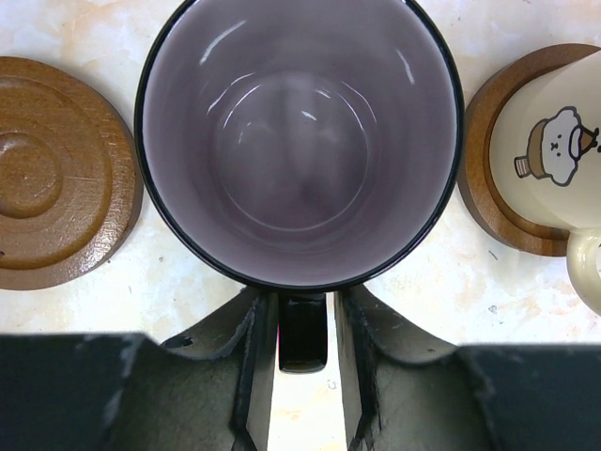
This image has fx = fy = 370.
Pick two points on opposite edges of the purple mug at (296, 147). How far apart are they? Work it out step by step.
Actual size ~ 8.6 cm
Edge pixels: (137, 147), (461, 147)
Apparent size = 461 - 137 = 324 px
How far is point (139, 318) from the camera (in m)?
0.19
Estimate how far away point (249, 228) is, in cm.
15.0
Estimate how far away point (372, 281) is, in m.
0.20
